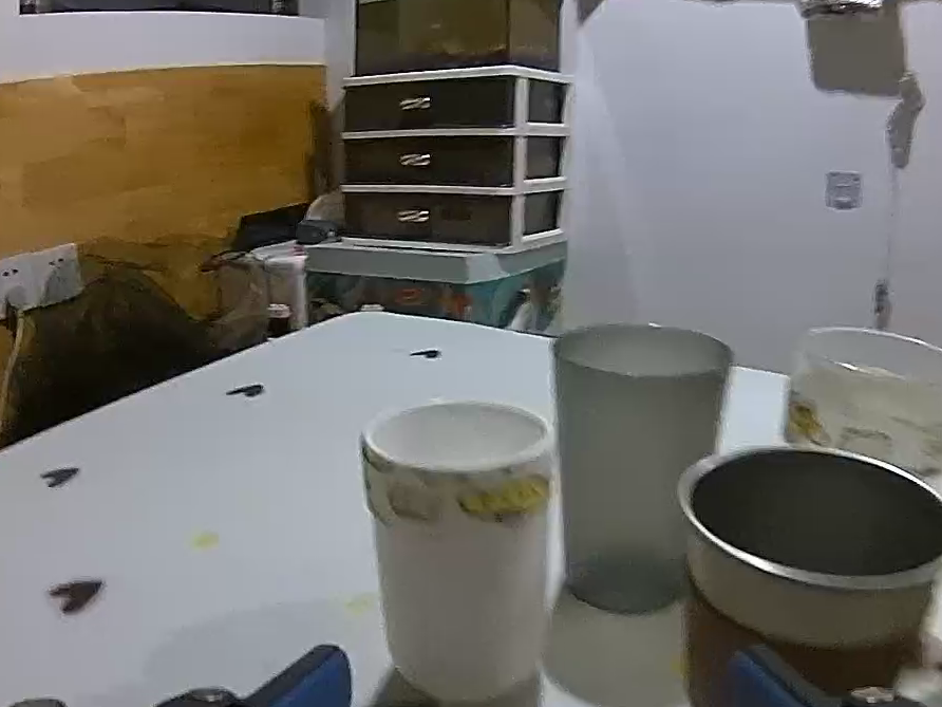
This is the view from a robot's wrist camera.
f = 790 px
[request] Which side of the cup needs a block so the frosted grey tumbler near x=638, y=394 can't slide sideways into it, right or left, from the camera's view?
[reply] right
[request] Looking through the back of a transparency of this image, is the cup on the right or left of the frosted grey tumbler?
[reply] right
